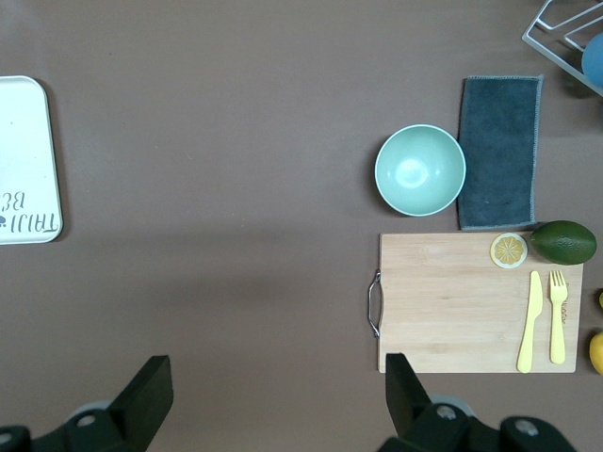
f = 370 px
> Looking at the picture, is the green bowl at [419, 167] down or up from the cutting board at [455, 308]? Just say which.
Up
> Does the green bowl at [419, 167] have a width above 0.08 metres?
Yes
